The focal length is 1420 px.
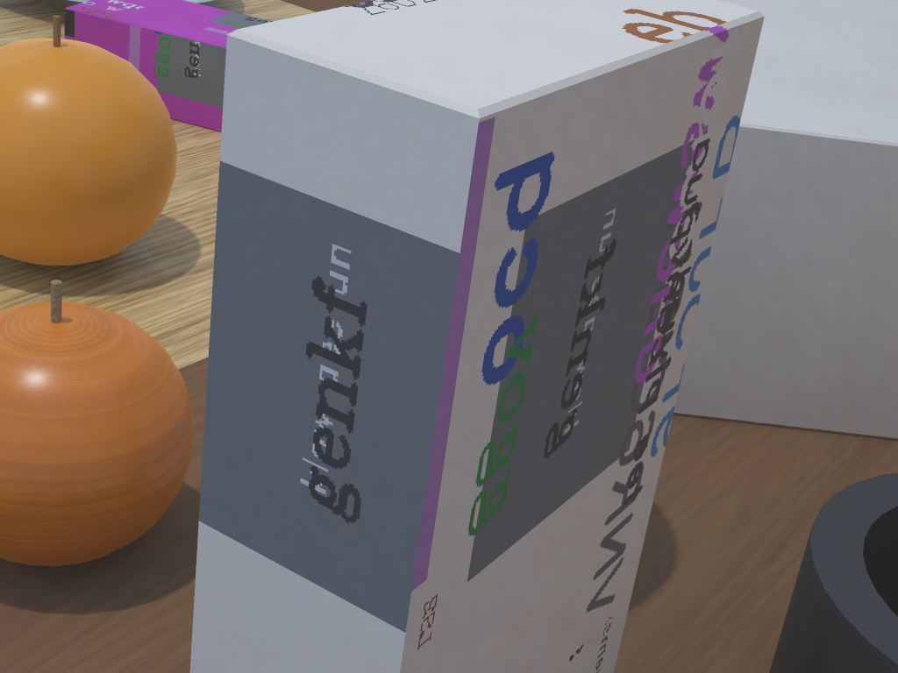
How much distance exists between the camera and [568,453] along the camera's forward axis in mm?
230

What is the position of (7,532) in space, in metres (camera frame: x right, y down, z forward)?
(-0.101, 0.045, 0.324)

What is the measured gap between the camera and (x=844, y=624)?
0.962 ft

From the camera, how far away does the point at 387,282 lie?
18.3 cm

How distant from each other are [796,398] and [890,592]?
11.5cm

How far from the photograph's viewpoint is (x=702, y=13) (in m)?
0.227

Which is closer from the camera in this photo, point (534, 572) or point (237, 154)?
point (237, 154)

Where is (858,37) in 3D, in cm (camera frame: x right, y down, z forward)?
(15.5, -11.3, 53.7)

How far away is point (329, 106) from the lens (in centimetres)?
17.9

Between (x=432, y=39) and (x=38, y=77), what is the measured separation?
30.1 centimetres

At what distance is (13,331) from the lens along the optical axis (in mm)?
330

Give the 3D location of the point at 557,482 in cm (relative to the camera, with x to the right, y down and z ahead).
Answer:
(1.8, 2.4, 23.0)

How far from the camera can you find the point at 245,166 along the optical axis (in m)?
0.190

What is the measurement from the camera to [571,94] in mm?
185

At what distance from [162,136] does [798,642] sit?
10.97 inches

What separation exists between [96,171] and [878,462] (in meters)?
0.268

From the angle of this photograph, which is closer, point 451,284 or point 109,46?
point 451,284

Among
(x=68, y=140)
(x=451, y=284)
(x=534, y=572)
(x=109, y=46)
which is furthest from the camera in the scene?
(x=109, y=46)

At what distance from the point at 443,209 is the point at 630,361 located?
0.245 feet

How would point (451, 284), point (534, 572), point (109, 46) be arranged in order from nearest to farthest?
point (451, 284)
point (534, 572)
point (109, 46)

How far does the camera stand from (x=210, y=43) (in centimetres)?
62.9

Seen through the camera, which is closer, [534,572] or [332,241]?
[332,241]

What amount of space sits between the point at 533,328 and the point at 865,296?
0.268 m
